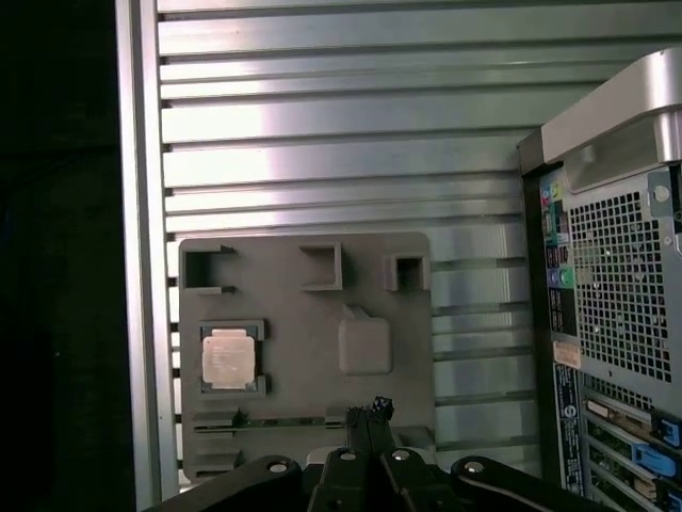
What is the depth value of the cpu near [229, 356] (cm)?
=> About 34.9 centimeters from the camera.
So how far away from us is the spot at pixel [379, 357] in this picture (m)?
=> Roughly 0.227 meters.
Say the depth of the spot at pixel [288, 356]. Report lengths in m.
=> Looks like 0.365 meters.
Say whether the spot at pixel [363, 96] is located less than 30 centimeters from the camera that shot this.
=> nope
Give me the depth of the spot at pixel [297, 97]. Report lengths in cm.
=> The camera is 37.8 centimeters from the spot at pixel [297, 97].
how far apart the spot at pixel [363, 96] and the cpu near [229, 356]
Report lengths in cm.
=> ~25.5 centimeters
